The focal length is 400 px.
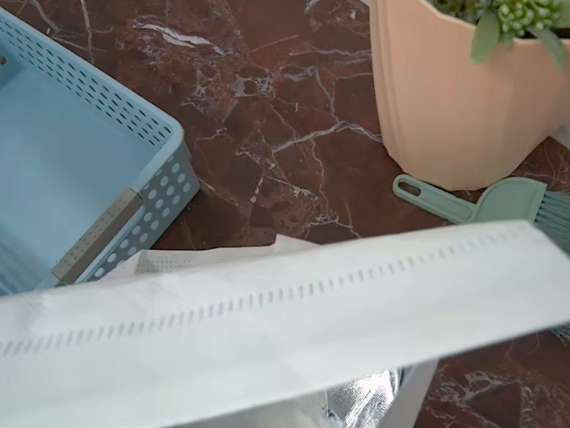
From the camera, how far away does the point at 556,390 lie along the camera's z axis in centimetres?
29.3

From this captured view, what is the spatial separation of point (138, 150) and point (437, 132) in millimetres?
303

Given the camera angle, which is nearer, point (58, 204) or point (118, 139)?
point (58, 204)

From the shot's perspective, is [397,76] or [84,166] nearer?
[397,76]

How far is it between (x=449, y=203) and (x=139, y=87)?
0.359 m

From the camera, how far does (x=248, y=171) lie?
1.395ft

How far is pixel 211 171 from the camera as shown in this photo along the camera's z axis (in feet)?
1.413

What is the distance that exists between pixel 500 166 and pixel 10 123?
503 millimetres

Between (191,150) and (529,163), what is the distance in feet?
1.140

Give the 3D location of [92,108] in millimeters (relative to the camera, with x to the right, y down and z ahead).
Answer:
(-199, -98, 465)

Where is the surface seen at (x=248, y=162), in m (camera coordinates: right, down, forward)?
(-0.035, -0.046, 0.430)

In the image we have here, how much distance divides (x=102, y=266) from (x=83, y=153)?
0.157 metres

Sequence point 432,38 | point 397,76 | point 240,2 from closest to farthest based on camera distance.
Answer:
point 432,38 < point 397,76 < point 240,2

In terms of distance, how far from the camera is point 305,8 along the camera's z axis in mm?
519

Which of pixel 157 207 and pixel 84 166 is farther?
pixel 84 166

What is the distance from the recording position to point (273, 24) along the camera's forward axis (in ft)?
1.685

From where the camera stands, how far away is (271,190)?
1.349 ft

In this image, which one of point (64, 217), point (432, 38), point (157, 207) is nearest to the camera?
point (432, 38)

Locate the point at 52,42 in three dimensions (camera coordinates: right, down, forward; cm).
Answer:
(-20.5, -13.8, 41.0)

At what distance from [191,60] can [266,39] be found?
0.090m

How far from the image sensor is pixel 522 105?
25.4cm

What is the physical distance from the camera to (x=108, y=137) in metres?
0.462

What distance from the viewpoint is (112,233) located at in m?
0.325
